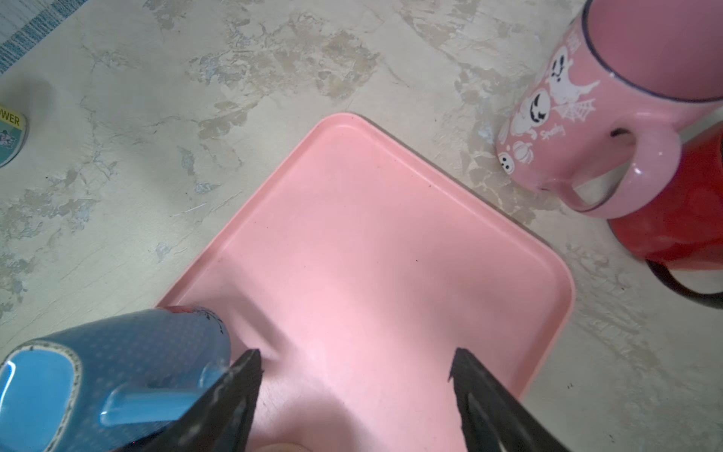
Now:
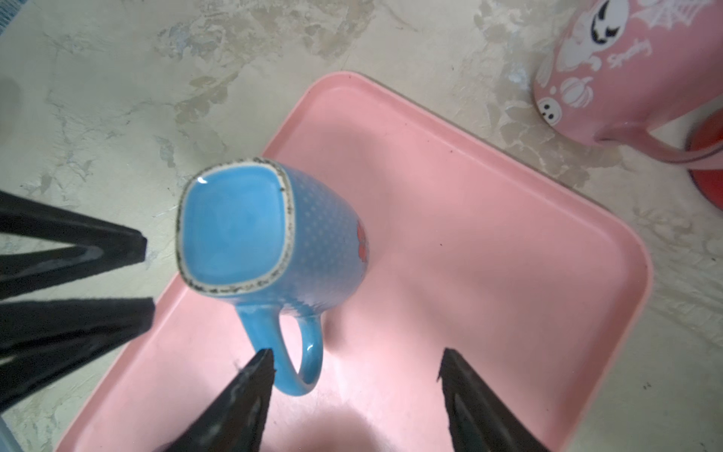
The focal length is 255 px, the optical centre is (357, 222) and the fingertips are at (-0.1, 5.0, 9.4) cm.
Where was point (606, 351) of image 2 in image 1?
[538, 355]
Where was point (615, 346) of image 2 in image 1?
[545, 351]
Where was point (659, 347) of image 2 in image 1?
[580, 355]
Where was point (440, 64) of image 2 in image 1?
[425, 116]
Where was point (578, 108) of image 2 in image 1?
[524, 164]
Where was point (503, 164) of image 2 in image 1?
[469, 200]
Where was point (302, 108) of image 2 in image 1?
[311, 138]
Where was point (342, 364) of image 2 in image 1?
[326, 356]
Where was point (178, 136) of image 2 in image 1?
[199, 149]
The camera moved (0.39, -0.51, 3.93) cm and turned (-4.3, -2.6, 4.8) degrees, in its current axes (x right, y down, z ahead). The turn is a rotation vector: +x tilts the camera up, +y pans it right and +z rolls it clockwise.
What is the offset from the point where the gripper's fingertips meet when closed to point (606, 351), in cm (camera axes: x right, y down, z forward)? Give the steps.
Same point in image 1: (538, 355)
Lens distortion: small
Without the rotation = (538, 355) rotated by (4.3, 2.6, -4.8) degrees = (559, 320)
Disparity in x = 559 − 606 = -47 px
Pixels from centre = 559 − 357 = 202 px
Depth = (focal length × move right − pixels from centre × move ahead) ÷ disparity = (255 × 0.39 − 202 × 3.93) ÷ (-47) = (99.45 − 793.86) ÷ (-47) = -694.41 ÷ (-47) = 14.8 cm
Right of the camera ≈ 14.5 cm
Down from the camera ≈ 7.0 cm
From the fingertips = (right, down, depth) − fingertips = (14.5, 7.0, 14.8) − (-0.1, 5.0, 9.4) = (14.6, 2.0, 5.4) cm
If I closed now, would that point be between the fingertips? no
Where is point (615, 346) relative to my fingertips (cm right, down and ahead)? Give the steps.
Same point in image 1: (545, 351)
Lens distortion: small
Without the rotation = (545, 351) rotated by (4.3, 2.6, -4.8) degrees = (566, 315)
Disparity in x = 566 − 615 = -49 px
Pixels from centre = 566 − 357 = 209 px
Depth = (focal length × move right − pixels from centre × move ahead) ÷ disparity = (255 × 0.39 − 209 × 3.93) ÷ (-49) = (99.45 − 821.37) ÷ (-49) = -721.92 ÷ (-49) = 14.7 cm
Right of the camera ≈ 15.0 cm
Down from the camera ≈ 6.7 cm
From the fingertips = (right, down, depth) − fingertips = (15.0, 6.7, 14.7) − (-0.1, 5.0, 9.4) = (15.1, 1.7, 5.3) cm
If I closed now, would that point be between the fingertips? no
